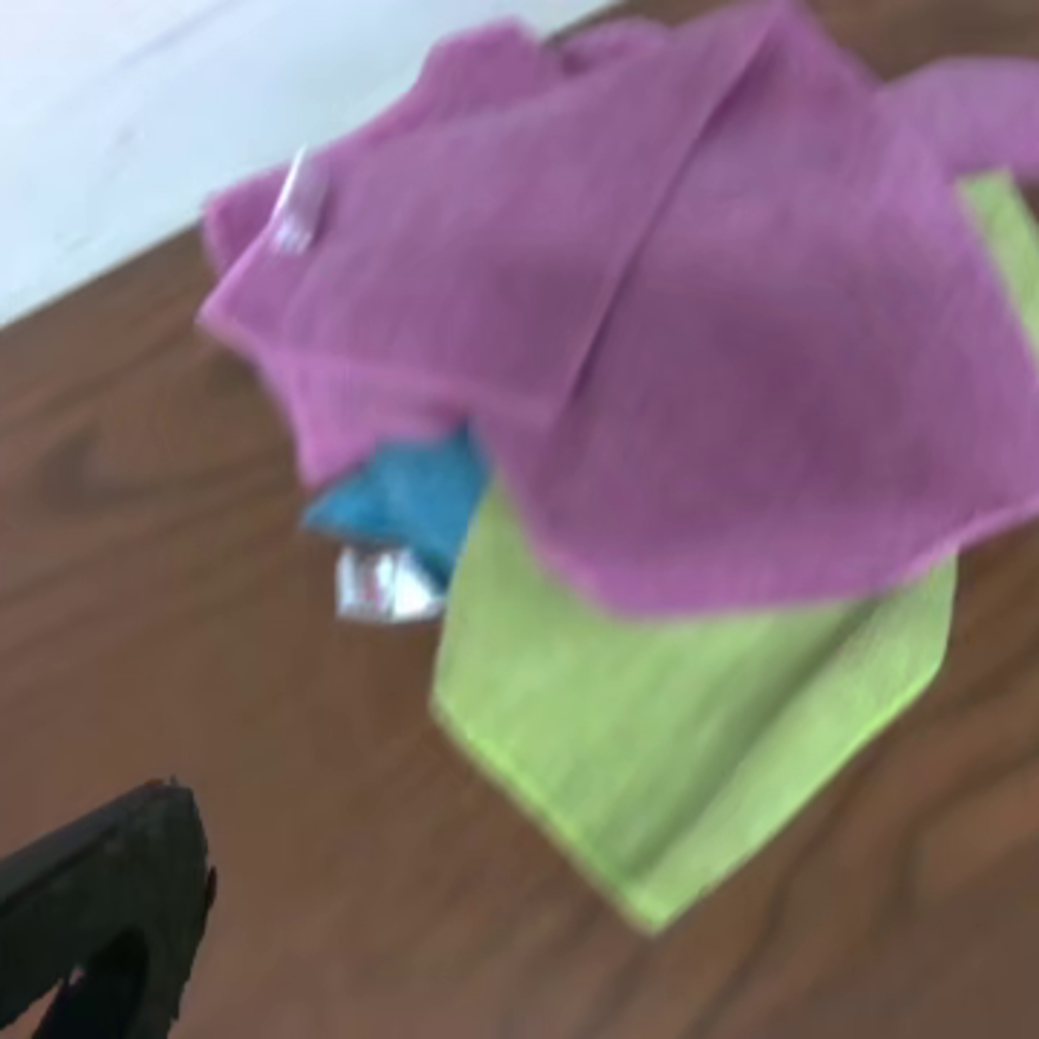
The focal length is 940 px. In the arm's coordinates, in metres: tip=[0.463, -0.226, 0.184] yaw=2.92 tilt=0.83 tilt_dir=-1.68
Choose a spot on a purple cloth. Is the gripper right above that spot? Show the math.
Purple cloth: pixel (647, 269)
Spot straight below the gripper: (720, 889)
Error right in the picture ~ -0.014 m
Error up in the picture ~ 0.157 m
Picture right, in the arm's axes = (cos(yaw), sin(yaw)) = (cos(2.92), sin(2.92)) = (-0.976, 0.220)
Picture up, in the arm's axes = (-sin(yaw), cos(yaw)) = (-0.220, -0.976)
Move = error right * picture right + error up * picture up = -0.014 * (-0.976, 0.220) + 0.157 * (-0.220, -0.976) = (-0.021, -0.156) m
Goal = tip + move = (0.463, -0.226) + (-0.021, -0.156) = (0.442, -0.382) m
Distance to move = sqrt((-0.021)**2 + (-0.156)**2) = 0.157 m
Lined up (within 0.02 m)? 0.157 >= 0.02, so no
